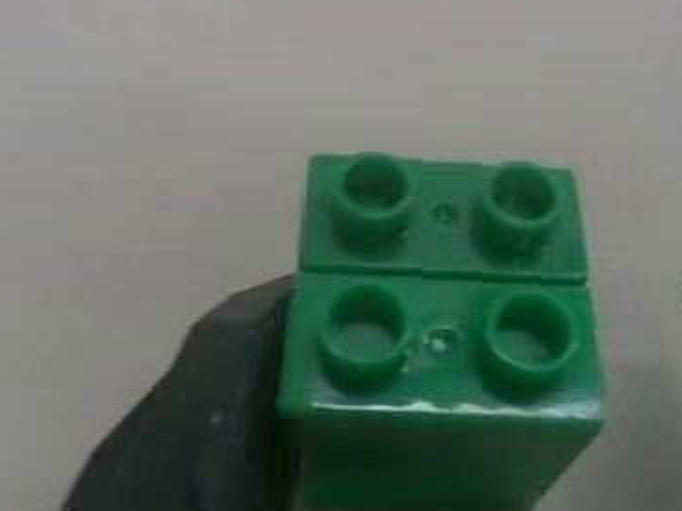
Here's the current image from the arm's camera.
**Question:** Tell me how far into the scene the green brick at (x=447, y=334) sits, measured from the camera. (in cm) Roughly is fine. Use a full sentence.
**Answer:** Along the camera's viewing axis, the green brick at (x=447, y=334) is 8 centimeters out.

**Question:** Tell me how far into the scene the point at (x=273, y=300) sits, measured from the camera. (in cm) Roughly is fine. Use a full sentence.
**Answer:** Along the camera's viewing axis, the point at (x=273, y=300) is 9 centimeters out.

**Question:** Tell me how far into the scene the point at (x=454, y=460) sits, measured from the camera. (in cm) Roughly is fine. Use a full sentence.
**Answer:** Along the camera's viewing axis, the point at (x=454, y=460) is 8 centimeters out.

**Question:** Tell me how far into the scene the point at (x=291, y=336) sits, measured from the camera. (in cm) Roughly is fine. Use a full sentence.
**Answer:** Along the camera's viewing axis, the point at (x=291, y=336) is 8 centimeters out.

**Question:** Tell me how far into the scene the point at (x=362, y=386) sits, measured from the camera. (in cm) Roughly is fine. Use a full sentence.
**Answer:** Along the camera's viewing axis, the point at (x=362, y=386) is 7 centimeters out.

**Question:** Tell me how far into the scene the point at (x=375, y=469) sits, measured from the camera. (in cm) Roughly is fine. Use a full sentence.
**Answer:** Along the camera's viewing axis, the point at (x=375, y=469) is 9 centimeters out.

